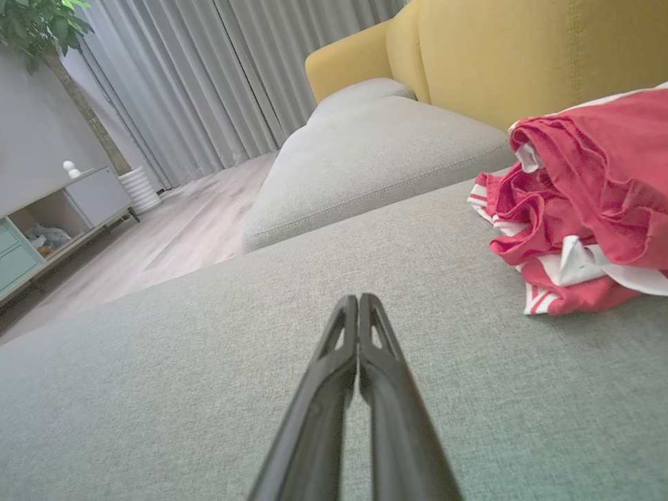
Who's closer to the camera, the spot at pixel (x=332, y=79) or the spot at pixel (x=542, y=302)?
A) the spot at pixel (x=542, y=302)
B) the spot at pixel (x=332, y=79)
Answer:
A
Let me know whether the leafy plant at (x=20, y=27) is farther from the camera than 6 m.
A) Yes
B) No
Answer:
B
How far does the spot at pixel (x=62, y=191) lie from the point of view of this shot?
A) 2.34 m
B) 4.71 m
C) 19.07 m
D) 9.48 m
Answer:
A
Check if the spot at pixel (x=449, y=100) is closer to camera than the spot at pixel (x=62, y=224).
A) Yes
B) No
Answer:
A
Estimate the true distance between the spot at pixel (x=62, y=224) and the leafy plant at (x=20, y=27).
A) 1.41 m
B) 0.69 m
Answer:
A
